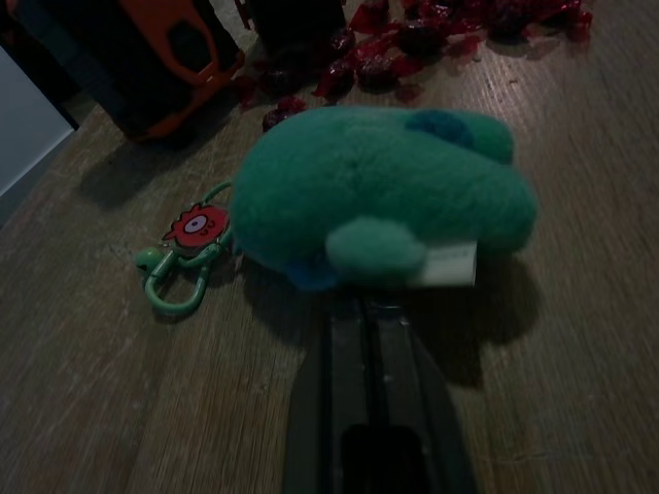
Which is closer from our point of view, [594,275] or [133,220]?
[594,275]

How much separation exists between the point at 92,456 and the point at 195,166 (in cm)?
14.1

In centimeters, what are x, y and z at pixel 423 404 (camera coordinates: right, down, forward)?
(1.6, 2.7, 7.1)

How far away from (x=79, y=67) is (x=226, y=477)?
20.9 cm

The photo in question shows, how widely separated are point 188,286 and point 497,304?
11.1 cm

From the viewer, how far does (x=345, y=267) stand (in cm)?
10.7

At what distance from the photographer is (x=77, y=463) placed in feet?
0.409

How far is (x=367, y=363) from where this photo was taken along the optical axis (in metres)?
0.079

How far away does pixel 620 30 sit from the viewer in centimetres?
18.3

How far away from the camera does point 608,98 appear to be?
15.7 cm

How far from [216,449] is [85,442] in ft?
0.156

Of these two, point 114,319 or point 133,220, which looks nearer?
point 114,319

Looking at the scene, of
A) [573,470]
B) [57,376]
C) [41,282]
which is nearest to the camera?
[573,470]

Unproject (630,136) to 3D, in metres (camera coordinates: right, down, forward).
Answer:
(0.103, -0.038, 0.142)

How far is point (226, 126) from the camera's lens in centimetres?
23.6

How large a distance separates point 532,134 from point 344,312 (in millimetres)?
112

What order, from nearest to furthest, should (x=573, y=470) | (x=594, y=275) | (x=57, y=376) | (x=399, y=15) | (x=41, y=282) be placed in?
1. (x=573, y=470)
2. (x=594, y=275)
3. (x=57, y=376)
4. (x=41, y=282)
5. (x=399, y=15)

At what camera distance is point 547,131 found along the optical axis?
0.512ft

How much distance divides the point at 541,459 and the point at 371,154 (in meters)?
0.080

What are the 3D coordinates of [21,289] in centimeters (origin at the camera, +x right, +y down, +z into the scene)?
(-14.5, 2.0, 19.3)

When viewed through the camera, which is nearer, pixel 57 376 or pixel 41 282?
pixel 57 376

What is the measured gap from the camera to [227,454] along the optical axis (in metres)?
0.113

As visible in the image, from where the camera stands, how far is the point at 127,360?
0.146 m
